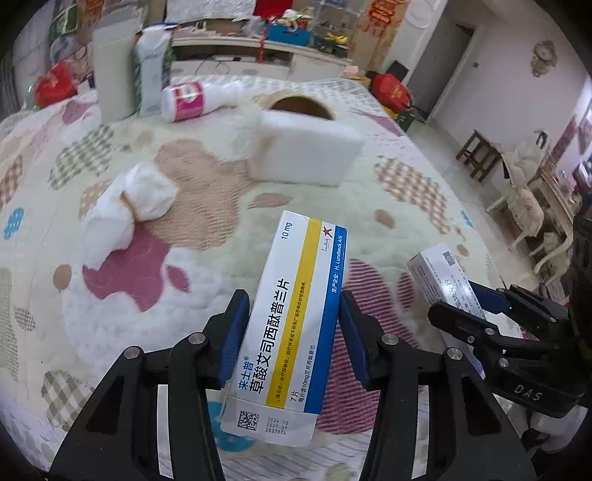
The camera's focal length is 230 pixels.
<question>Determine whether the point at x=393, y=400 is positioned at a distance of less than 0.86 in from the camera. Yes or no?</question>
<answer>No.</answer>
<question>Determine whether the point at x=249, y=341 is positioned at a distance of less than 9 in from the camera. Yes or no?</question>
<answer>Yes.</answer>
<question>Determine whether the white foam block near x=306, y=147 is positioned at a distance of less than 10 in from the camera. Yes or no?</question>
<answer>Yes.</answer>
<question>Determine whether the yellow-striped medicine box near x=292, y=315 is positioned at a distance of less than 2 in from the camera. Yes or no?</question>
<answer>No.</answer>
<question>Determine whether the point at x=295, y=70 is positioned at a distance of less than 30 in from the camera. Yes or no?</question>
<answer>No.</answer>
